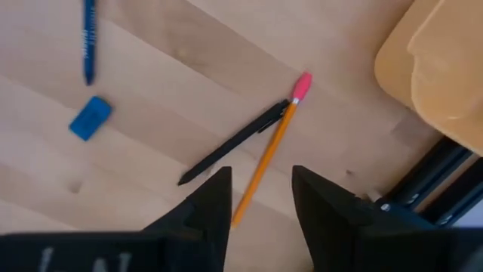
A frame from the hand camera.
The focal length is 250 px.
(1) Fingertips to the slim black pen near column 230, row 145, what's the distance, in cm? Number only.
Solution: 14.0
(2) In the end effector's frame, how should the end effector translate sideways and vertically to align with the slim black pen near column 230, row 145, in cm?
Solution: left by 2.2; down by 4.1
